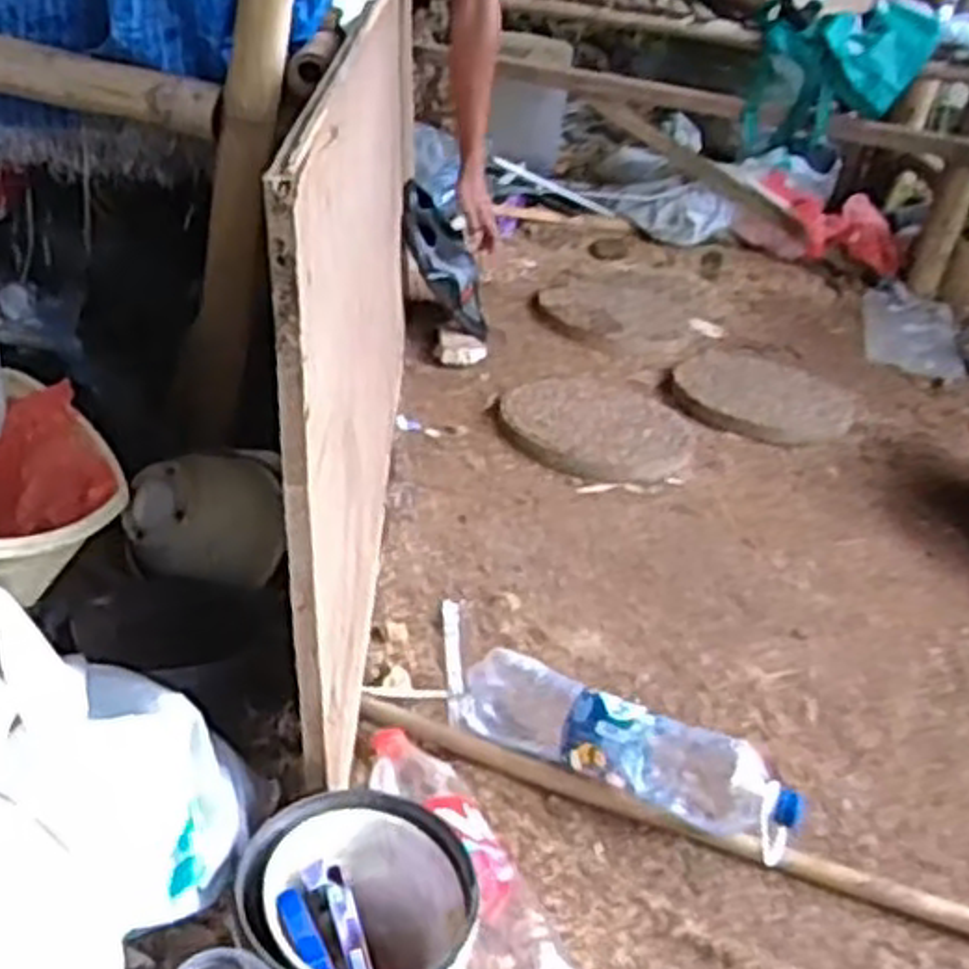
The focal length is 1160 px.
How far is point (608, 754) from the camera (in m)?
1.089
